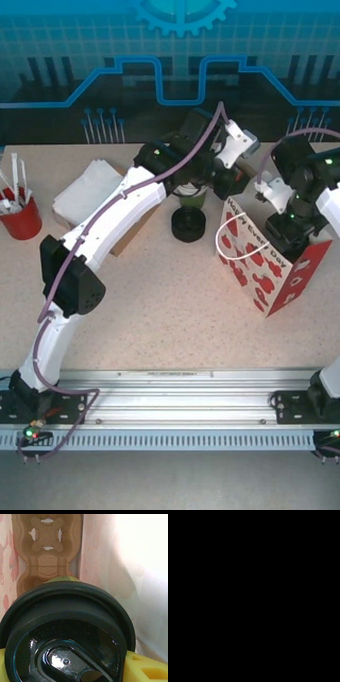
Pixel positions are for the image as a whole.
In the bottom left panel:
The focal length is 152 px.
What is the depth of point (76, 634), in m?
0.078
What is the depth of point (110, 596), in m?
0.086
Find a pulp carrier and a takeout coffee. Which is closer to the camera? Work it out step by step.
Pulp carrier: at (45, 554), depth: about 26.3 cm
Takeout coffee: at (64, 643), depth: about 7.8 cm
Comparison: 7.8 < 26.3
Closer: takeout coffee
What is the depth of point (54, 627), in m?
0.077
